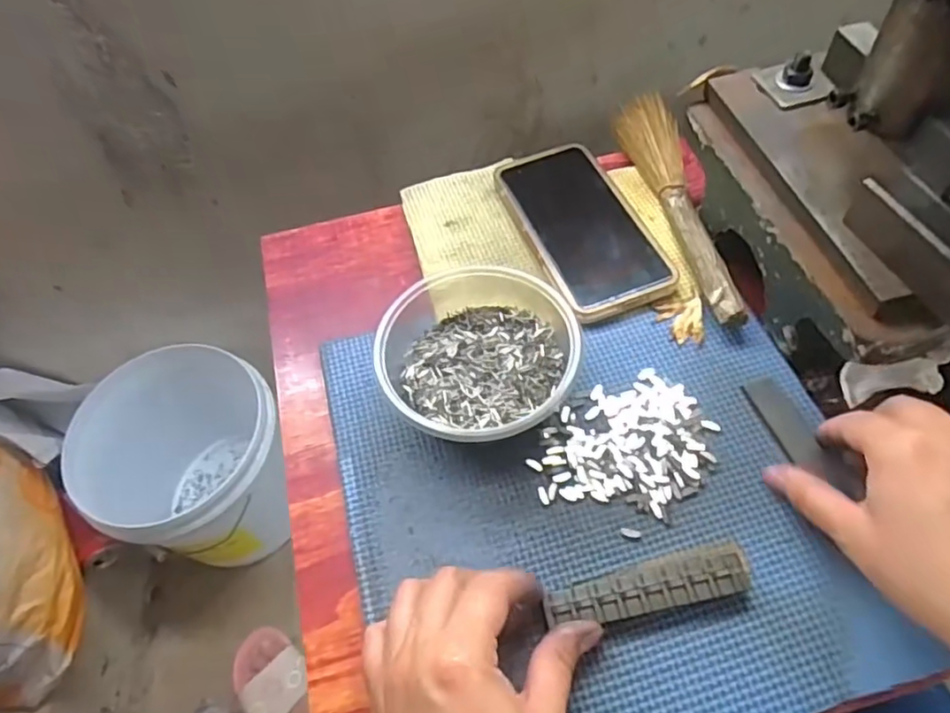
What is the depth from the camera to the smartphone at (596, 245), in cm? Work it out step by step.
Edges: (531, 155), (637, 307)
Actual size parallel to the image plane ≈ 13.1 cm
Apparent size = √((637 − 531)² + (307 − 155)²) = 185 px
Focal length ≈ 630 px
Depth = focal length × actual size ÷ apparent size = 630 × 13.1 ÷ 185 = 44.6 cm
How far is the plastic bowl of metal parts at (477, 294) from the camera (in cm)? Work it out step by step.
Edges: (373, 353), (582, 353)
Actual size parallel to the image plane ≈ 12.4 cm
Apparent size = 582 − 373 = 209 px
Depth = focal length × actual size ÷ apparent size = 630 × 12.4 ÷ 209 = 37.4 cm
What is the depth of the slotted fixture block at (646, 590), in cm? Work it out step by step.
Edges: (542, 609), (747, 563)
Actual size parallel to the image plane ≈ 10.3 cm
Apparent size = √((747 − 542)² + (609 − 563)²) = 210 px
Depth = focal length × actual size ÷ apparent size = 630 × 10.3 ÷ 210 = 30.9 cm
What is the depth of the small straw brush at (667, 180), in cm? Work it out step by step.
Edges: (632, 100), (742, 321)
Actual size parallel to the image plane ≈ 17.5 cm
Apparent size = √((742 − 632)² + (321 − 100)²) = 247 px
Depth = focal length × actual size ÷ apparent size = 630 × 17.5 ÷ 247 = 44.6 cm
